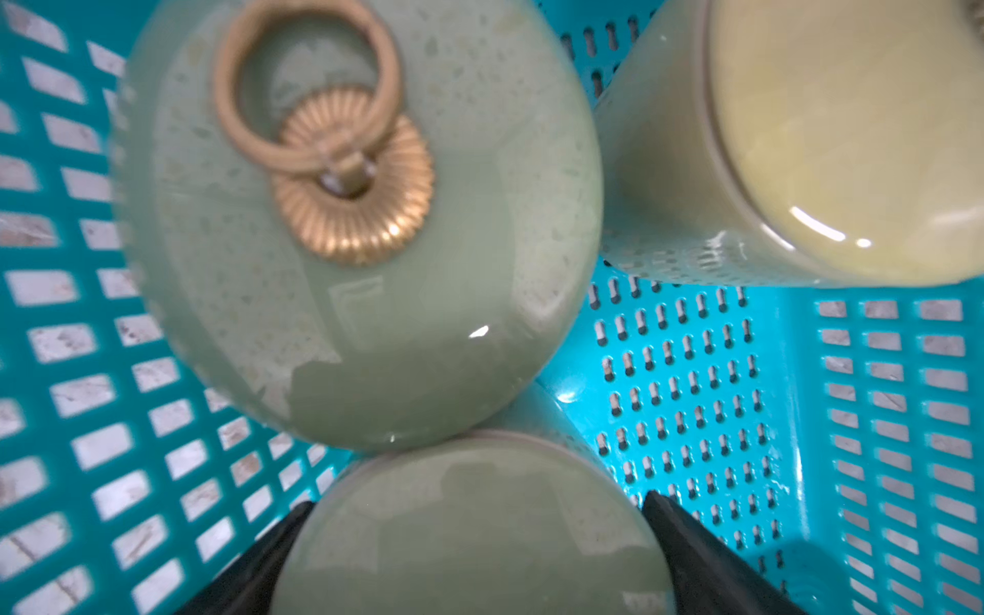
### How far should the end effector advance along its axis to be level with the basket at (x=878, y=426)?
~1.4 in.

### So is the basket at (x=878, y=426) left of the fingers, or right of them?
Right.

